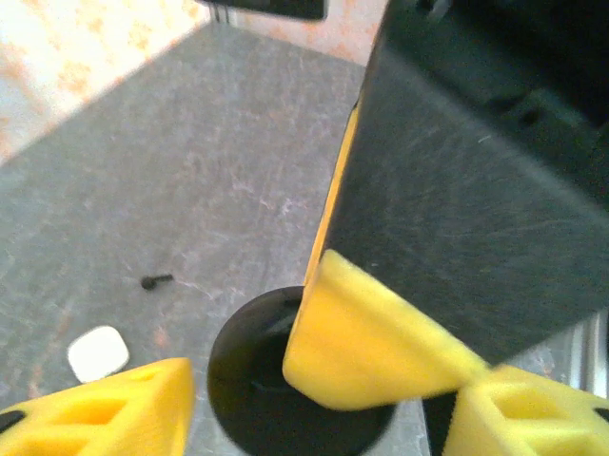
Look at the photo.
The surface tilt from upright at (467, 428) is 1°.
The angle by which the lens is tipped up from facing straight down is 36°.
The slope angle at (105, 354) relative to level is 14°.
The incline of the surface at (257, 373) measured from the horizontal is 40°.
